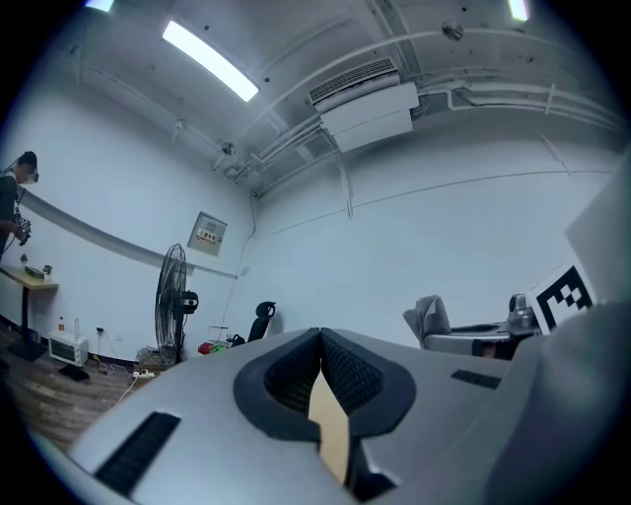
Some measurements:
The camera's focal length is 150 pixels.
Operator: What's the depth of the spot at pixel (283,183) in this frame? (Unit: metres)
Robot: 2.38
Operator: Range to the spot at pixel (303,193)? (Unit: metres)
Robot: 2.04
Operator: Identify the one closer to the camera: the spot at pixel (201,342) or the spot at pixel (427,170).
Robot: spot at pixel (427,170)
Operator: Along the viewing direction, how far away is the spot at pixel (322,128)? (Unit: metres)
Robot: 1.49
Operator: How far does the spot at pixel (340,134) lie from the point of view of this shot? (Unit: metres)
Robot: 1.37
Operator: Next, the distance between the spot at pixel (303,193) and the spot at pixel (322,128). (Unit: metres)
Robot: 0.90
